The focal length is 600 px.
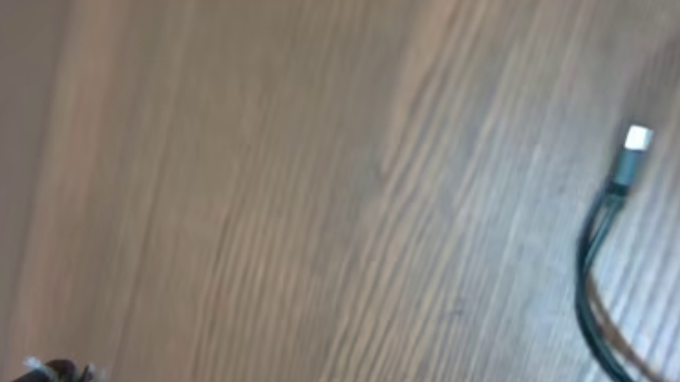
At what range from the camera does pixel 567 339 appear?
13.12 inches

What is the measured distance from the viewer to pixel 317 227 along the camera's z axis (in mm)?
430

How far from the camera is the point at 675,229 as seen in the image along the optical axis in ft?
0.98

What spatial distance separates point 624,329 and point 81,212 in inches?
18.98

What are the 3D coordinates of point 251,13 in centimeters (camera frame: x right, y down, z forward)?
(-6.7, -13.6, 46.0)

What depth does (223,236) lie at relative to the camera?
1.576 feet

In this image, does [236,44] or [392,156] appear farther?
[236,44]

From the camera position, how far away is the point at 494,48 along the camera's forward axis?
1.160ft

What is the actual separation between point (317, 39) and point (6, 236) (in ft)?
1.31

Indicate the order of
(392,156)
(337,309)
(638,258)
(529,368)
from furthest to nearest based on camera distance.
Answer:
(337,309), (392,156), (529,368), (638,258)

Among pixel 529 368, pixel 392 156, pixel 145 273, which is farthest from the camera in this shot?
pixel 145 273

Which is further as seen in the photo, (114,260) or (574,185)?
(114,260)

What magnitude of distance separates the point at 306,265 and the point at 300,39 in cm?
16.5

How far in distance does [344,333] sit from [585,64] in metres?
0.24

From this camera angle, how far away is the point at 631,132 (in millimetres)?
311

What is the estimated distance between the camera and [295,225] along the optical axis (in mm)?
440

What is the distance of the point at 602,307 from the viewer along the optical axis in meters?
0.32

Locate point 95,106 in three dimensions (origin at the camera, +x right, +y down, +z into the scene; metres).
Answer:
(-0.223, -0.078, 0.566)

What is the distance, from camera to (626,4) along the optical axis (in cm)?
31.1

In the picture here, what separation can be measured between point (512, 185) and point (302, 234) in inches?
6.35

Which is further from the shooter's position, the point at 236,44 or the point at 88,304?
the point at 88,304

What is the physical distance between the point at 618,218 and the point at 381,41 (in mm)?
190

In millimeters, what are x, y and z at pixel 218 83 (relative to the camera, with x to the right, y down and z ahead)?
(-95, -86, 481)
